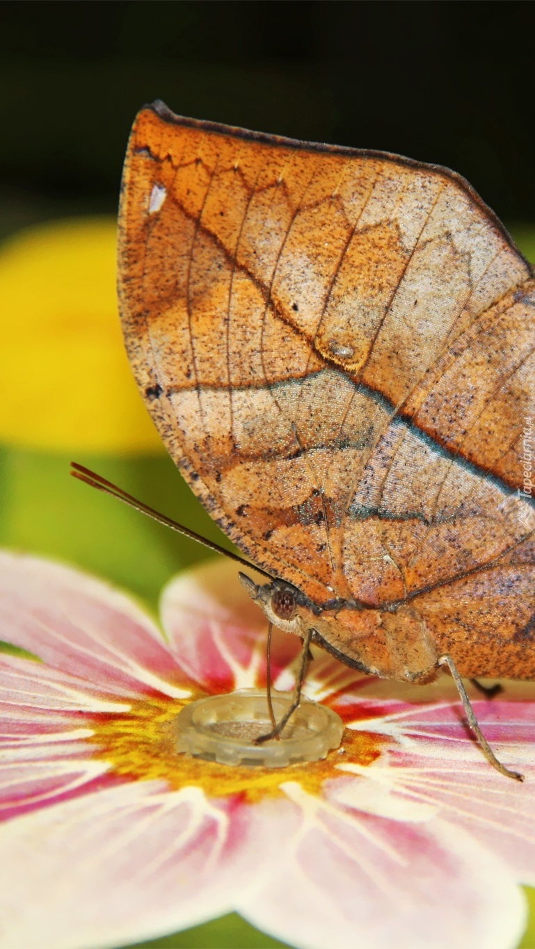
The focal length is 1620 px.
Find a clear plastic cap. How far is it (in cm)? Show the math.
Location: (248, 723)
Opposite edges: (176, 727), (341, 733)
Apparent span = sqrt((341 - 176)^2 + (733 - 727)^2) = 165 px
Physical span ≈ 1.6 cm
Depth = focal length * physical span / apparent span = 1620 * 1.6 / 165 = 15.7 cm
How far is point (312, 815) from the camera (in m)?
0.14
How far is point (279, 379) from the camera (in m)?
0.15
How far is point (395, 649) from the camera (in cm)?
15.2
